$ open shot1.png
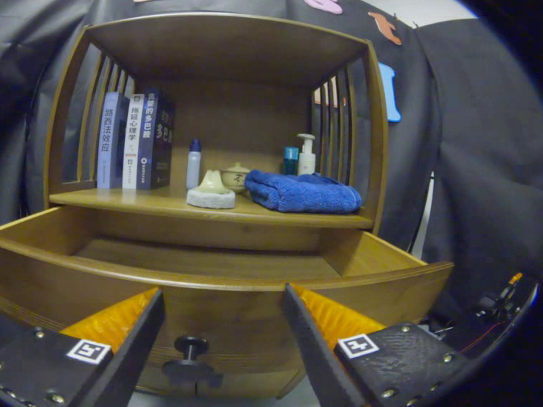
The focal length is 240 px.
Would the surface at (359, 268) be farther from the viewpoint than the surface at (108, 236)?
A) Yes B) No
B)

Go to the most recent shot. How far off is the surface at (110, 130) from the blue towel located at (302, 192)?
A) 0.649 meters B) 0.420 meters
B)

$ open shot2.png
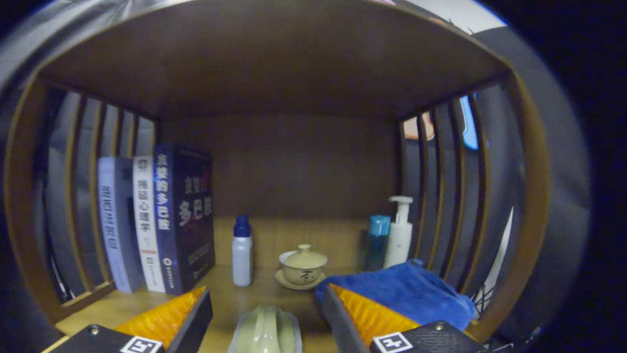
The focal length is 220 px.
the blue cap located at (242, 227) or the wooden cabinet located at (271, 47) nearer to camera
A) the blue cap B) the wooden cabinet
B)

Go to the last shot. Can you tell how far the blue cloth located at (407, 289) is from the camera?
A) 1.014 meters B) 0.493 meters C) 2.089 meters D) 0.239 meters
D)

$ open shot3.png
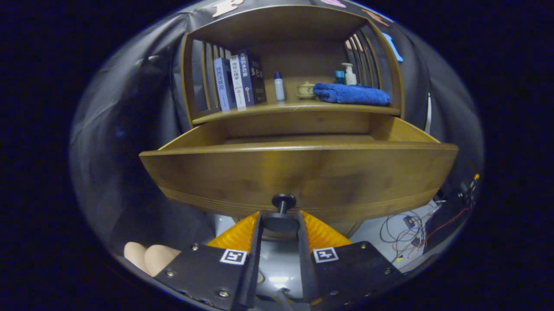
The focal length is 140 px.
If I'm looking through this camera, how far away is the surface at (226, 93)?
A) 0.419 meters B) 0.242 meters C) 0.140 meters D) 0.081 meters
A)

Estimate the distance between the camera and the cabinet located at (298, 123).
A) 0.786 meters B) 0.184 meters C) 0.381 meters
C)

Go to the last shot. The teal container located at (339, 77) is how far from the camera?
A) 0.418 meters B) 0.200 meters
A)

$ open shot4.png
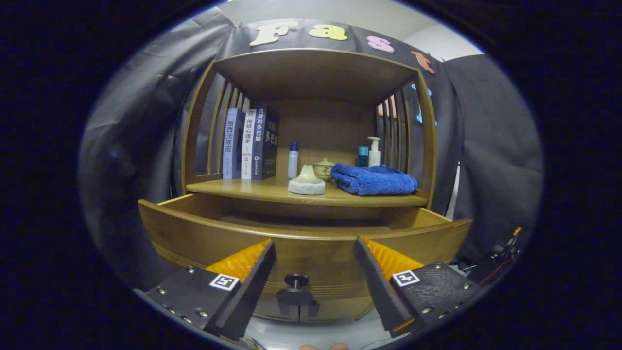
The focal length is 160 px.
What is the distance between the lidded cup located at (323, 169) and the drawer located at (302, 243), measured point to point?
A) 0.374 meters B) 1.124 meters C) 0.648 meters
A)

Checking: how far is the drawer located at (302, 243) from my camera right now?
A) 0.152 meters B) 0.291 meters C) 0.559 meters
A)

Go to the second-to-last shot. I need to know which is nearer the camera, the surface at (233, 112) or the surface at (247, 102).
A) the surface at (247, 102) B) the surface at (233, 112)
B)

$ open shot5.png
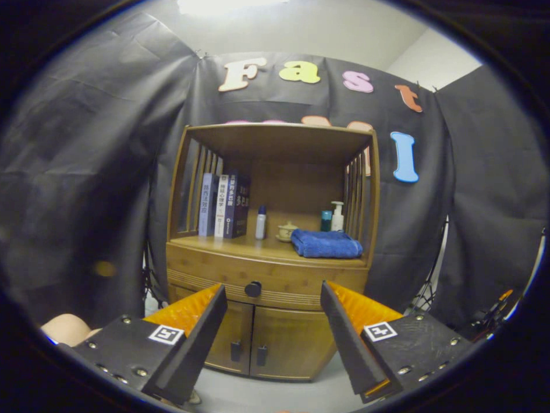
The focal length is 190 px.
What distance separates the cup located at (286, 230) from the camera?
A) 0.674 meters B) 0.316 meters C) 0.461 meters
A)

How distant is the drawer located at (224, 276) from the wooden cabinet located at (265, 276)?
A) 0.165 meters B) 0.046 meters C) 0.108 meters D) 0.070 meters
C)

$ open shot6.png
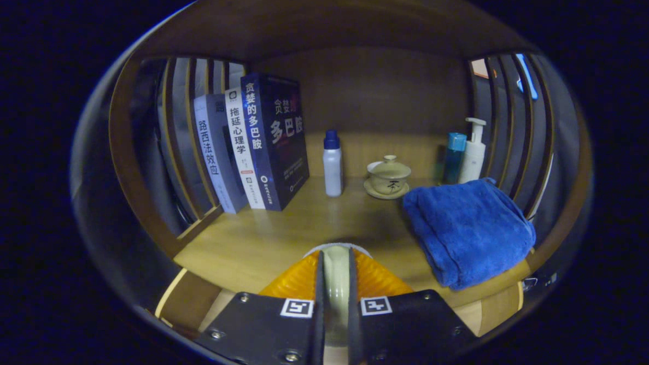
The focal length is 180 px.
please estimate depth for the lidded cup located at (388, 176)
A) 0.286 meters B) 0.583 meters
A)

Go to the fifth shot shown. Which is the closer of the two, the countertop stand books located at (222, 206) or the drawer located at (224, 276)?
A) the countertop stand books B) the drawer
B)

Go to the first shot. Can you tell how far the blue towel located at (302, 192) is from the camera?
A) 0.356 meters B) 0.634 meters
A)

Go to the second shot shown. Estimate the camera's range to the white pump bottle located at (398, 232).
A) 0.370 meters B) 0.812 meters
A)

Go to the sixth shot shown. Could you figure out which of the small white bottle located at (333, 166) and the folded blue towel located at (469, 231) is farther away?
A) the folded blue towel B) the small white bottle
B)

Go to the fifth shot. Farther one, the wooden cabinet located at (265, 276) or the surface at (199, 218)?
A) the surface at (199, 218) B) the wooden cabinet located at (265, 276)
A)

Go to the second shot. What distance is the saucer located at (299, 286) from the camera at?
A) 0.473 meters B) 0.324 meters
B)

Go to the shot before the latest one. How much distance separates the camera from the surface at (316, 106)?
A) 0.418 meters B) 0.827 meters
B)

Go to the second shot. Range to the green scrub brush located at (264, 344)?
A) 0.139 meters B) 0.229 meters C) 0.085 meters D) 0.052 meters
A)

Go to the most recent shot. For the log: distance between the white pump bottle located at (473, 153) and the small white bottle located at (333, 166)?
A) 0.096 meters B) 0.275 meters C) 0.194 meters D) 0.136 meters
B)

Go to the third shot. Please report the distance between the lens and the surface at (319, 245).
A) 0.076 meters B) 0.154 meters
A)

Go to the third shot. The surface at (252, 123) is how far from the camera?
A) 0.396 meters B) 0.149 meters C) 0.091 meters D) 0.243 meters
A)

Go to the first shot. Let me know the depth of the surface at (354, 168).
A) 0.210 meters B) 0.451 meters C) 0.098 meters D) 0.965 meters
B)

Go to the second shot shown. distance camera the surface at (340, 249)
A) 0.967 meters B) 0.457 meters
B)

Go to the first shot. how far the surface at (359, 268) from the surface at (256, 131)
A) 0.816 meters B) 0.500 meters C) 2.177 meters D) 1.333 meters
B)

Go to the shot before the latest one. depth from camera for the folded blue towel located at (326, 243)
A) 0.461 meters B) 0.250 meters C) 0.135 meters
A)

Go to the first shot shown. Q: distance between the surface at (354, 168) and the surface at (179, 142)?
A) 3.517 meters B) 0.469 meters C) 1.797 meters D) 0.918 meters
B)

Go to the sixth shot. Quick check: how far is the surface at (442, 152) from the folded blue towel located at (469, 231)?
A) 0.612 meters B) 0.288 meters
B)

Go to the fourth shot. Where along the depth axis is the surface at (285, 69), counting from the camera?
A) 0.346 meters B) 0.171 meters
A)

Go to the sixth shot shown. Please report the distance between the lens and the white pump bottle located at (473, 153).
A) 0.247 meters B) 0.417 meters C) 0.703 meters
A)

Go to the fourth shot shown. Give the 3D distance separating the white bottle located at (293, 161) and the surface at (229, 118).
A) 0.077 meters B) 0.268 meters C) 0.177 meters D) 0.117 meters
B)

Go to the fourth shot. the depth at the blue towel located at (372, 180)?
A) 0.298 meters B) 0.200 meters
A)

